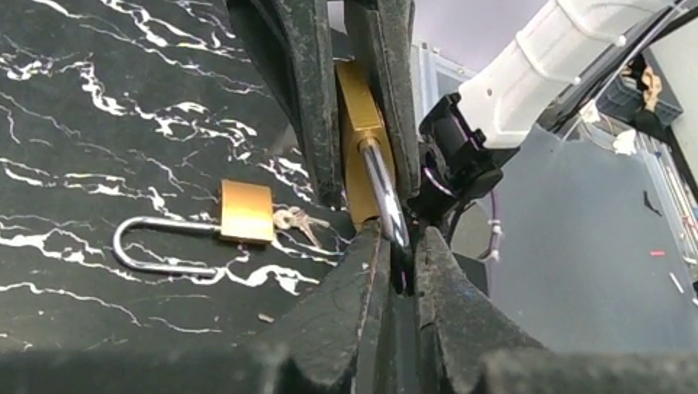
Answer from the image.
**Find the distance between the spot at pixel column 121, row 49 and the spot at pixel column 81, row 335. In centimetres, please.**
approximately 28.9 centimetres

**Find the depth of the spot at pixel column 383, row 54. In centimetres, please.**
approximately 15.1 centimetres

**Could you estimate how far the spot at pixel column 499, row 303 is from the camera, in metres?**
approximately 0.657 metres

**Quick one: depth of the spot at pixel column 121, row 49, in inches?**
approximately 24.3 inches

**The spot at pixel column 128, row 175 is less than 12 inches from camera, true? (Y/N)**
N

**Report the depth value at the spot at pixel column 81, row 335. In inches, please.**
approximately 17.9 inches

